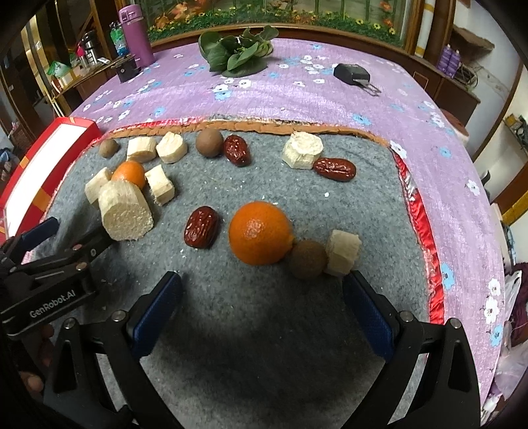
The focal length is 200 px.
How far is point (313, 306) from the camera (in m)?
0.106
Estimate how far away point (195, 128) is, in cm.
17.9
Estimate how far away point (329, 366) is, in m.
0.087
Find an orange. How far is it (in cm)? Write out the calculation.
Position in the image: (261, 237)
Edge pixels: (253, 202), (267, 264)
Span in pixels = √((267 - 253)² + (264 - 202)²) = 64 px
Actual span ≈ 3.3 cm
Depth = focal length × actual span / span in pixels = 200 × 3.3 / 64 = 10.3 cm
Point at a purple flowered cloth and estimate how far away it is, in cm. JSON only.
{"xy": [297, 87], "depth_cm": 23.3}
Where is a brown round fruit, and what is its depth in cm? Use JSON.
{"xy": [210, 140], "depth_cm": 14.6}
